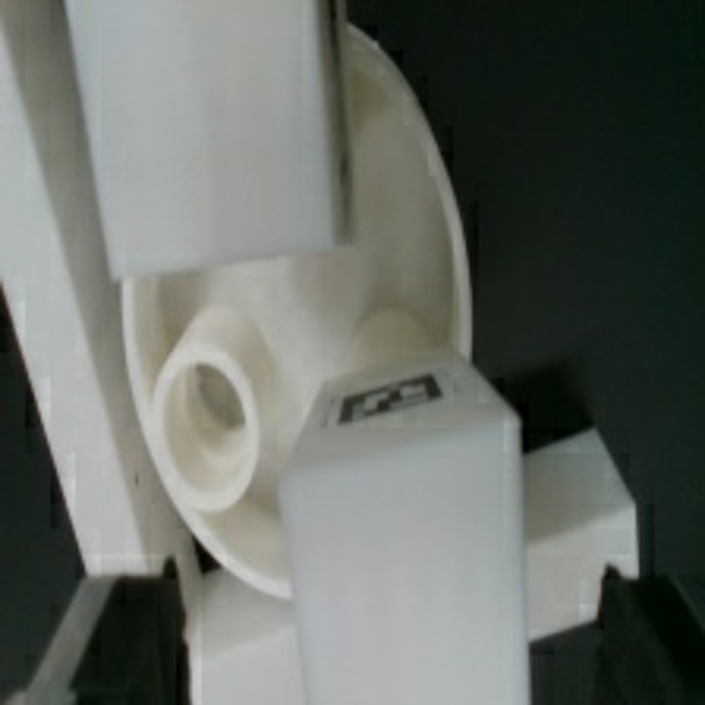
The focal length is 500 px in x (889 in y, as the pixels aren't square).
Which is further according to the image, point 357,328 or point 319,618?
point 357,328

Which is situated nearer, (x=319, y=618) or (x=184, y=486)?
(x=319, y=618)

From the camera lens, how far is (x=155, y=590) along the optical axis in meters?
0.076

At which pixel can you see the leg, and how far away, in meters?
(404, 536), 0.075 meters

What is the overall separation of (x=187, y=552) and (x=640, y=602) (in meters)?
0.158

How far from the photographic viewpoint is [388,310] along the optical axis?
6.51 inches

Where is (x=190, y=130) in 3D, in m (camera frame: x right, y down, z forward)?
(-0.025, -0.018, 0.073)

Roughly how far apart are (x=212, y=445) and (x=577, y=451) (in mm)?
126

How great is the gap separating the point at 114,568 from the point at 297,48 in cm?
13.3

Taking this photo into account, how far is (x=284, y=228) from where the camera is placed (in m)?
0.075

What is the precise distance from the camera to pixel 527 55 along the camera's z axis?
156 mm

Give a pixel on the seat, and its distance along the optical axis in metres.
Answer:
(394,190), 0.158 metres

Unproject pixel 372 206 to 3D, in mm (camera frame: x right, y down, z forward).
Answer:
(5, -25, 158)

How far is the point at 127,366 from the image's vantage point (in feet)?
0.545

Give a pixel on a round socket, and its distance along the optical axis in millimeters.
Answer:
(215,404), 174 millimeters

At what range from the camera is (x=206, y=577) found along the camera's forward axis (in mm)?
198

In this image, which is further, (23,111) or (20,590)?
(20,590)

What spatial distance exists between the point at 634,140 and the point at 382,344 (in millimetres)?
89

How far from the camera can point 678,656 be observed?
7.2 cm

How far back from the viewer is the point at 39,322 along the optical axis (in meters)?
0.145
